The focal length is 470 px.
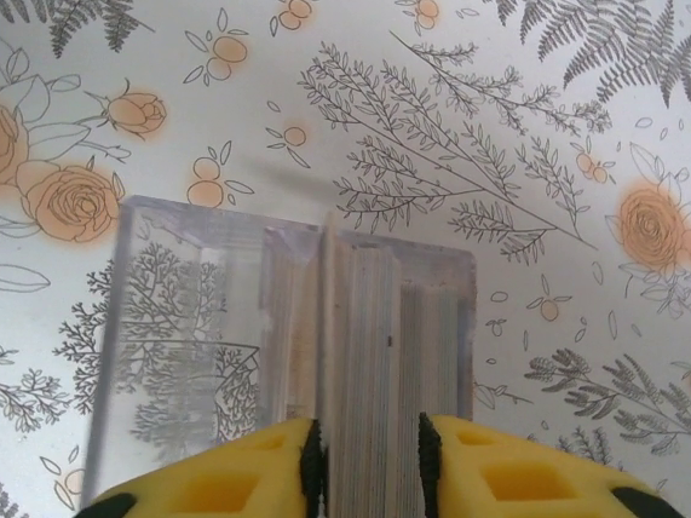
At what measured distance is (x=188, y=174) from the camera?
0.579ft

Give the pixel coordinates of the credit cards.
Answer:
(362, 320)

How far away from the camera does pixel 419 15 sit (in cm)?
21.6

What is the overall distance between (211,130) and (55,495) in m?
0.132

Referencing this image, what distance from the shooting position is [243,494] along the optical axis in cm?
7.1

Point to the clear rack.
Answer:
[194, 333]

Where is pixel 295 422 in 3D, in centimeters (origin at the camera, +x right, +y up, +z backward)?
(-0.9, -3.0, -8.7)

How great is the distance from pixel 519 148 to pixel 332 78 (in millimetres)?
92

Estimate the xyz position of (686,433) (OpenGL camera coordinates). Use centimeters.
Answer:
(15.9, -8.2, -21.2)

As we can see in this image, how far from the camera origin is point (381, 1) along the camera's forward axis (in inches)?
8.34

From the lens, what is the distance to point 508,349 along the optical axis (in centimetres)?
19.6

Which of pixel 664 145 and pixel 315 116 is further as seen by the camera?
pixel 664 145

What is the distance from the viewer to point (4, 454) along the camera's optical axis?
0.147 metres

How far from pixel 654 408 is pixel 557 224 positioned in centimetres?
9.6

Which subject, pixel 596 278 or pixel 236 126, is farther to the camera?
pixel 596 278

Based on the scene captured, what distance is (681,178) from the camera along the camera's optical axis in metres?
0.240

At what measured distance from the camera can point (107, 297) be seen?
0.162m

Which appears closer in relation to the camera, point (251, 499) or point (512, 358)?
point (251, 499)

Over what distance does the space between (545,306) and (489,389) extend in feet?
0.149
